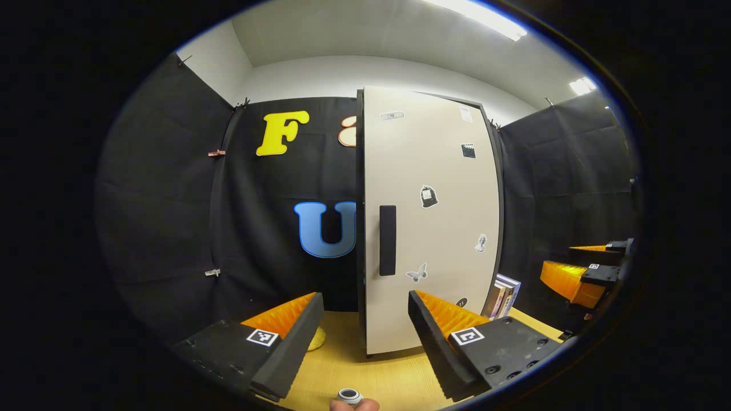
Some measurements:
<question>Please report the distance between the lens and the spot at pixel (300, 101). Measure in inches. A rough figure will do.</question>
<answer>I'd say 34 inches.</answer>
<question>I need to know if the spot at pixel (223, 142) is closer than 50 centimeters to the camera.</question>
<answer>No</answer>
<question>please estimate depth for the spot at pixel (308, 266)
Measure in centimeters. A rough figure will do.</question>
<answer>The spot at pixel (308, 266) sits about 82 centimeters away.</answer>
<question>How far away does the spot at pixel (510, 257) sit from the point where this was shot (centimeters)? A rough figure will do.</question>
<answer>It's roughly 77 centimeters from the lens.</answer>
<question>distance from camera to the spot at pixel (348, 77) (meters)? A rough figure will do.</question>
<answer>I'd estimate 0.90 meters.</answer>
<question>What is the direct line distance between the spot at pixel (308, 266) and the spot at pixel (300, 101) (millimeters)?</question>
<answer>Looks like 1034 millimeters.</answer>
